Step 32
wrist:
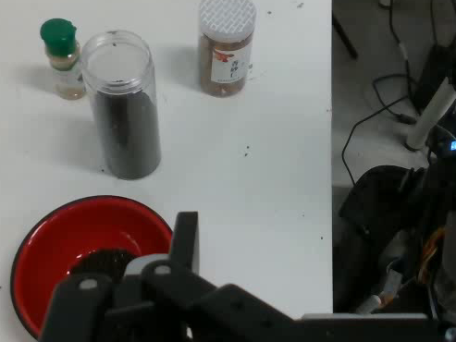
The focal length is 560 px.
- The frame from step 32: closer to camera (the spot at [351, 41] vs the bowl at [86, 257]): bowl at [86, 257]
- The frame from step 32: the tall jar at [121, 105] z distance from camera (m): 0.51
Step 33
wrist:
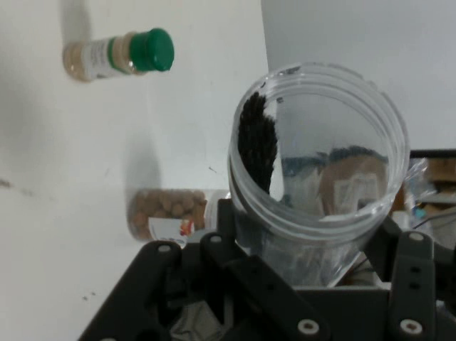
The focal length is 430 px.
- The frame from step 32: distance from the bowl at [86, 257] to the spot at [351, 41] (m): 1.09
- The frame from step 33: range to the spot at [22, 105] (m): 0.37
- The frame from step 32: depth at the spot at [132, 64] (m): 0.50
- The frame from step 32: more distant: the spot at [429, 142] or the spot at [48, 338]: spot at [429, 142]
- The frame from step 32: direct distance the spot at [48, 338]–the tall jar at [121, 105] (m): 0.41
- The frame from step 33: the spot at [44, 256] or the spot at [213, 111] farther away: spot at [213, 111]
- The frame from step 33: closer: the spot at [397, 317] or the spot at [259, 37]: spot at [397, 317]
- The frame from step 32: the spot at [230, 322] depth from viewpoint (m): 0.11
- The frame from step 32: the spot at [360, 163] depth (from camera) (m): 1.30
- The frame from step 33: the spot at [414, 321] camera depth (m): 0.10
